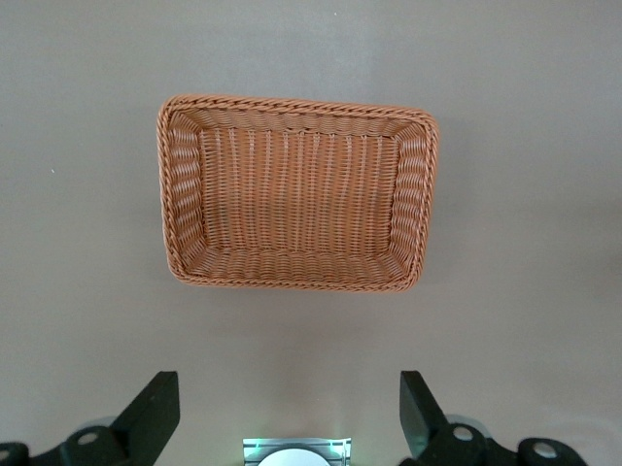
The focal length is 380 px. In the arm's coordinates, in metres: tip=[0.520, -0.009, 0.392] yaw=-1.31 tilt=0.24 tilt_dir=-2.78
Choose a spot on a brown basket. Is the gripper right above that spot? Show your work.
Brown basket: at (288, 193)
Going straight down, the gripper lands at: (299, 192)
Error right in the picture ≈ -0.016 m
Error up in the picture ≈ -0.001 m
Picture right, in the arm's axes = (cos(yaw), sin(yaw)) = (cos(-1.31), sin(-1.31)) = (0.258, -0.966)
Picture up, in the arm's axes = (-sin(yaw), cos(yaw)) = (0.966, 0.258)
Move = error right × picture right + error up × picture up = -0.016 × (0.258, -0.966) + (-0.001) × (0.966, 0.258) = (-0.005, 0.015) m
New position = tip + move = (0.520, -0.009) + (-0.005, 0.015) = (0.515, 0.006) m
Length of the move = √((-0.005)² + 0.015²) = 0.016 m
Lined up (within 0.02 m)? 0.016 < 0.02, so yes
